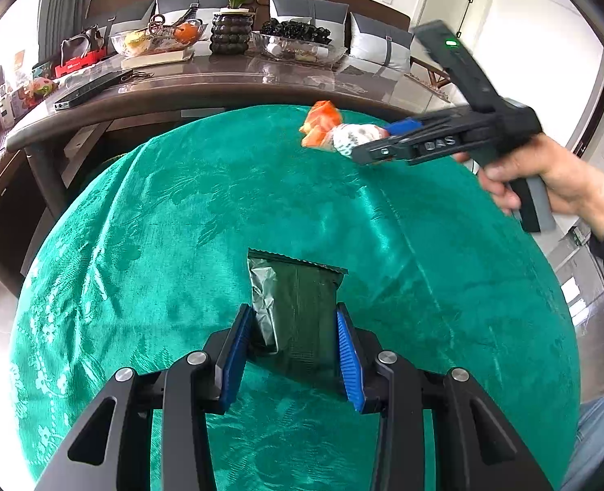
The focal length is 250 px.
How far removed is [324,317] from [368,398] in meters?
0.054

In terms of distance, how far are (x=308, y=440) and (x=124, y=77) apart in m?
0.541

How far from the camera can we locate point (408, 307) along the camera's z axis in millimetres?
159

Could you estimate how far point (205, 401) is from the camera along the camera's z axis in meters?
0.059

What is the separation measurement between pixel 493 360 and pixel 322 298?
16.3cm

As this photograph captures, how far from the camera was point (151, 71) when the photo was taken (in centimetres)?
32.4

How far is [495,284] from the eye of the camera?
0.198m

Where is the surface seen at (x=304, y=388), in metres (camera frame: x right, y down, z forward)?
(0.002, 0.074, 0.114)

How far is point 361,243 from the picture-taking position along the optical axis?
18.8 cm

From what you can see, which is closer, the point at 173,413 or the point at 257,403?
the point at 173,413

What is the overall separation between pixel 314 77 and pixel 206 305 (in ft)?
1.489

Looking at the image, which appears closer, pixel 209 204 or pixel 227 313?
pixel 227 313

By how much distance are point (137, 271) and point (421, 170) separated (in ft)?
1.106

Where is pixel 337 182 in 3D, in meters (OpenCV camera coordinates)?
(0.034, -0.060, 0.232)

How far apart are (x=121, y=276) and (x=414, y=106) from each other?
22.69 inches

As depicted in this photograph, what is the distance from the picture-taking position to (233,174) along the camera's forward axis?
0.681ft

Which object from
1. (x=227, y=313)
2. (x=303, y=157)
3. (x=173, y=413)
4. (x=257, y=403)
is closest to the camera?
(x=173, y=413)

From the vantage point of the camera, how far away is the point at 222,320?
5.02 inches

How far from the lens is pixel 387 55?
1411 mm

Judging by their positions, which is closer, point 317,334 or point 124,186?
point 317,334

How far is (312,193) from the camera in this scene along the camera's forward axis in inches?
8.38

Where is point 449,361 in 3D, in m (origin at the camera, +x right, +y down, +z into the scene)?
(0.103, 0.079, 0.137)

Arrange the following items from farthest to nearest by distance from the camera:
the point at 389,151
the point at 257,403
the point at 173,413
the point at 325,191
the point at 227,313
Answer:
the point at 325,191
the point at 389,151
the point at 227,313
the point at 257,403
the point at 173,413
